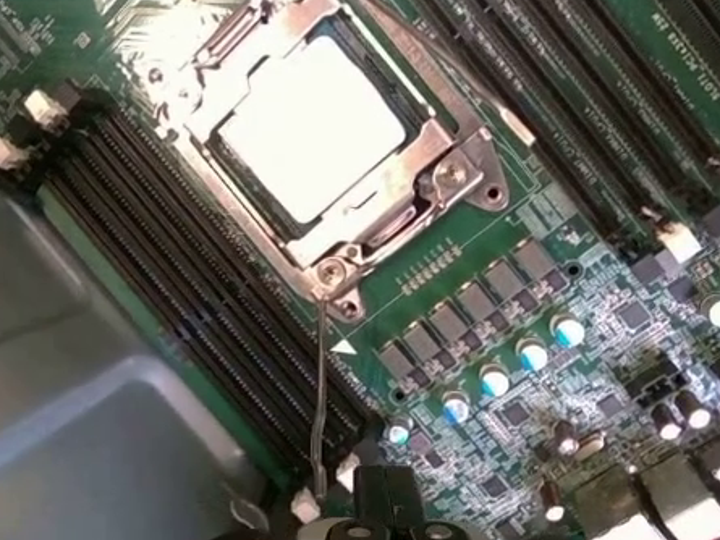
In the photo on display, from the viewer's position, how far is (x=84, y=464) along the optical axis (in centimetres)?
16.6

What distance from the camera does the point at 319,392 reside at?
0.204 m

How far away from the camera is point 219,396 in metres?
0.216

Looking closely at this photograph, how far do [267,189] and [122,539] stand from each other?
0.355ft

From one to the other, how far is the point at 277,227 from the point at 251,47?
5.3 centimetres

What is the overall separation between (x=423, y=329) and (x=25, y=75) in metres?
0.153

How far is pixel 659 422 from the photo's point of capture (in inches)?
7.24

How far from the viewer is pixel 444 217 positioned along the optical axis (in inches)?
7.57

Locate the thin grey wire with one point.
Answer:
(322, 390)

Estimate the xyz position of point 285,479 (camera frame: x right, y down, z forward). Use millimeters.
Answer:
(-26, 73, 217)

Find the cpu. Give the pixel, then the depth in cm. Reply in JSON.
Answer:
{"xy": [313, 122], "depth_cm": 18.6}

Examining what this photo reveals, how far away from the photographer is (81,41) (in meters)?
0.202

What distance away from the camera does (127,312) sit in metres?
0.215

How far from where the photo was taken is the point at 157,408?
0.675 feet

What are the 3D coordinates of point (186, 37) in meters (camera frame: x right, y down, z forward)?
(-0.053, -0.070, 0.196)

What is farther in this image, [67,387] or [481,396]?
[481,396]

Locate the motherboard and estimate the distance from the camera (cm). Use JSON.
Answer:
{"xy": [547, 267], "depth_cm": 18.2}

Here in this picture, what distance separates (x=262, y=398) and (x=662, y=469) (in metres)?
0.127

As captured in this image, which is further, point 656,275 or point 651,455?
point 651,455
